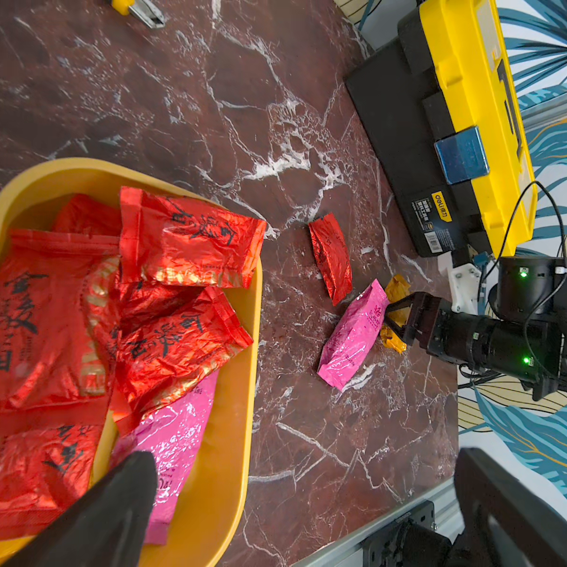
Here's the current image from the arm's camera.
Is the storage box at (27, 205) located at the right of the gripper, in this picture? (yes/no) no
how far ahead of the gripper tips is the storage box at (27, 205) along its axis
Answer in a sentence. In the gripper's forward direction, the gap from the tips to the storage box at (27, 205) measures 11.5cm.
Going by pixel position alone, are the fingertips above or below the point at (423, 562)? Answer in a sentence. The fingertips appear above the point at (423, 562) in the camera image.
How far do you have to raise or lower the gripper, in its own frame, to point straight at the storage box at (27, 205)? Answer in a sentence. The TCP, moving up or down in the gripper's frame to center on the storage box at (27, 205), needs to go 4.4cm up.
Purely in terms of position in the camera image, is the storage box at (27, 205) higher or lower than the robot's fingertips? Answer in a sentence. In the camera image, the storage box at (27, 205) appears higher than the robot's fingertips.
